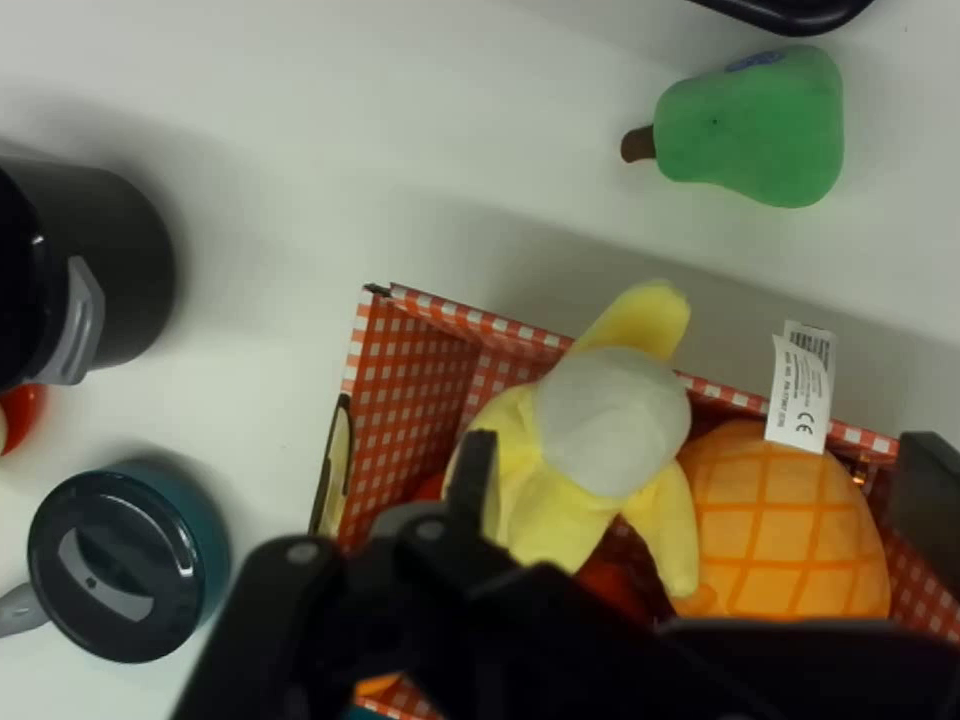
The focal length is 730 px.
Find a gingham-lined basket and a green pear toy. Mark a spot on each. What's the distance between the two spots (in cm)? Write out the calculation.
Gingham-lined basket: at (439, 353), depth ≈ 35.0 cm
Green pear toy: at (741, 136), depth ≈ 30.7 cm
Offset across the image ≈ 16.1 cm
Depth offset = 35.0 − 30.7 = 4.3 cm
Total distance = √(offset across the image² + depth offset²) = √(16.1² + 4.3²) = 16.7 cm
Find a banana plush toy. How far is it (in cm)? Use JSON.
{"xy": [590, 426], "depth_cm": 22.9}
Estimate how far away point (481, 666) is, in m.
0.097
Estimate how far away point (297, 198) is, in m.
0.388
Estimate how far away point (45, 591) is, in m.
0.422
